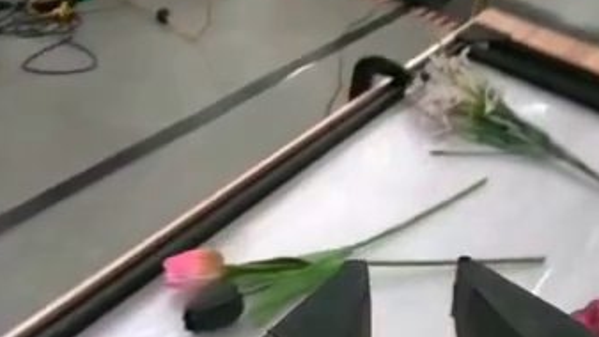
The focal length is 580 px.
In camera coordinates, the point at <403, 23> has a depth of 9.1 feet.
The distance between the lens and the point at <530, 188> is 1.9 feet.
The actual distance between the point at <210, 36> and the point at <530, 188> is close to 7.4 feet.
The point at <210, 36> is at a depth of 8.7 feet.
Measured in 3D, the distance from the point at <497, 206> to the point at <254, 259> is 0.8 feet.
As for the point at <254, 259> and the point at <121, 45>, the farther away is the point at <121, 45>.
